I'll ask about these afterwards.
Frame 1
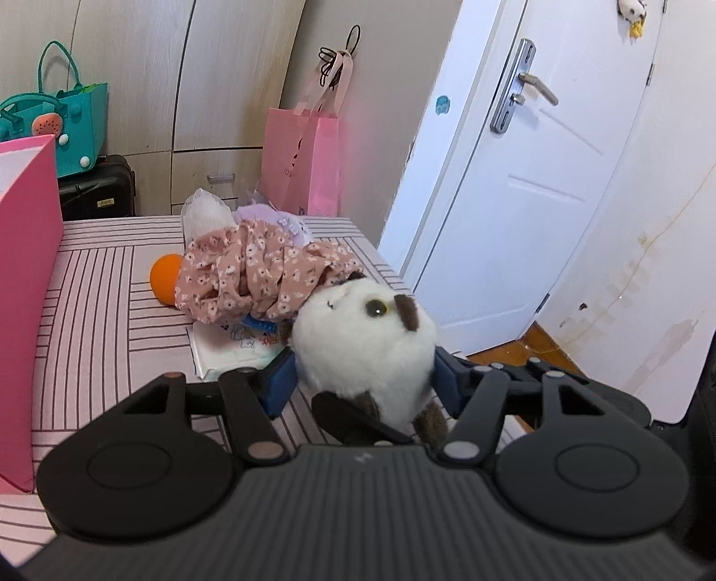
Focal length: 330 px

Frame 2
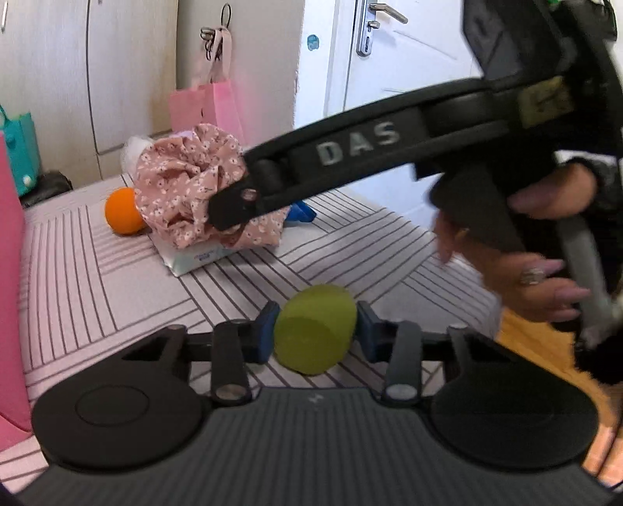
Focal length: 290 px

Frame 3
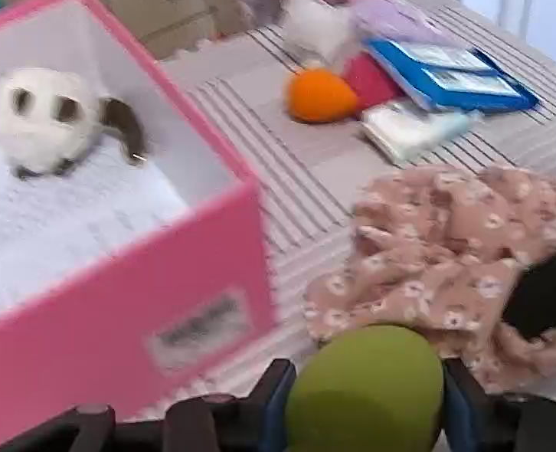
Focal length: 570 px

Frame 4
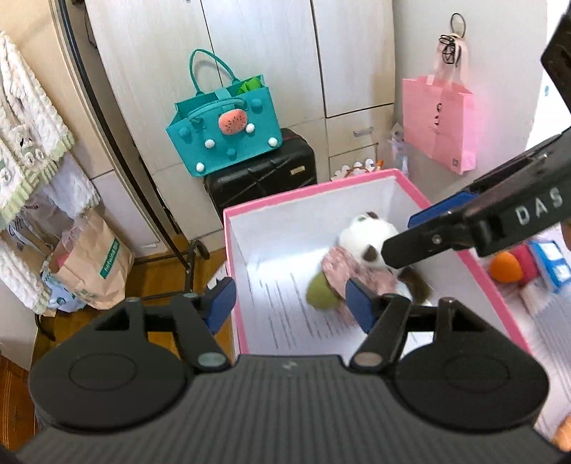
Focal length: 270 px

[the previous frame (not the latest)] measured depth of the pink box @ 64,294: 200 mm
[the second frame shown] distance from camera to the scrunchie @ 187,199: 154 mm
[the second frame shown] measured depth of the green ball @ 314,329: 128 mm
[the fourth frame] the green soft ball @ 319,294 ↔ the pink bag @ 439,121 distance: 749 mm
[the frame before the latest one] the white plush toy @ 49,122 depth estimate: 373 mm
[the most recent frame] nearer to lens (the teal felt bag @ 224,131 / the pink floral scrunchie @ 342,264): the pink floral scrunchie
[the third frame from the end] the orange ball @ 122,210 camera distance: 195 mm
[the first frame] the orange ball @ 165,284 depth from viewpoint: 214 mm
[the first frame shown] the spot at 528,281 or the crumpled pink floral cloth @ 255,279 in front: the crumpled pink floral cloth @ 255,279
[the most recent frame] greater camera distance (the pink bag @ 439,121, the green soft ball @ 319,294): the pink bag
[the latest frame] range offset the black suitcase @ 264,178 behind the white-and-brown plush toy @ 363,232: 527 mm
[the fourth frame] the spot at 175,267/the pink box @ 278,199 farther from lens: the spot at 175,267
